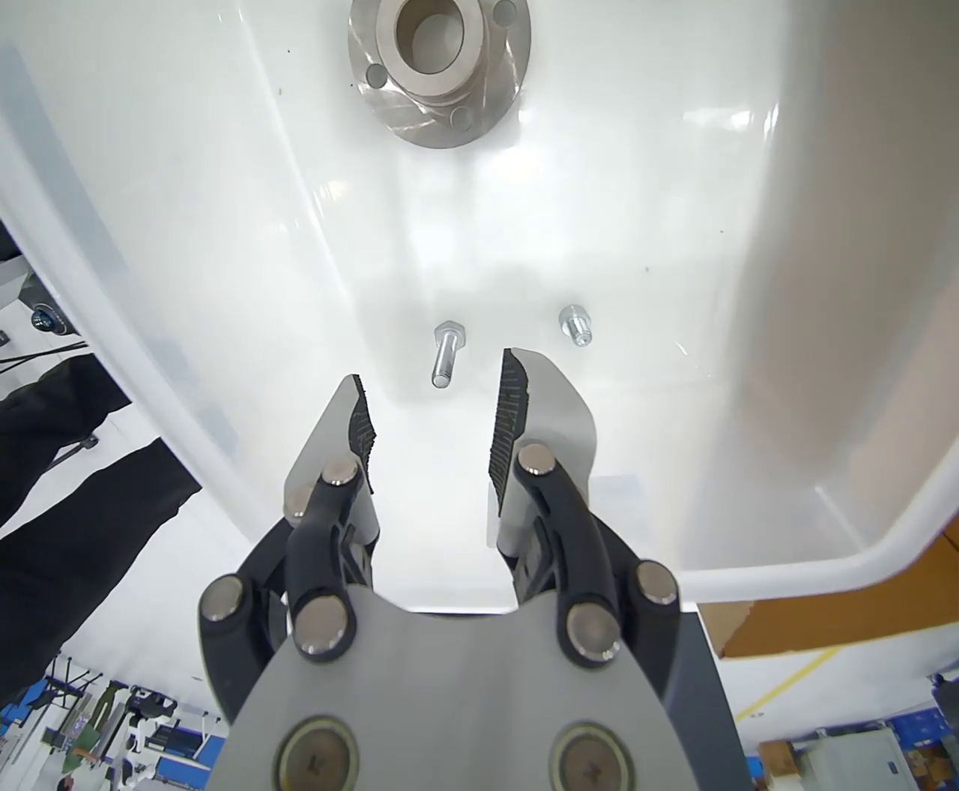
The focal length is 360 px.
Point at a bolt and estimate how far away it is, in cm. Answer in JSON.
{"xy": [446, 350], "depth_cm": 16.4}
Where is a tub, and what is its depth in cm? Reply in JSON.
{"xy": [823, 573], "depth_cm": 10.0}
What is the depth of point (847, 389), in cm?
10.2
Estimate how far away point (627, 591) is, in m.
0.066
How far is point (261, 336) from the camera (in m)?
0.183
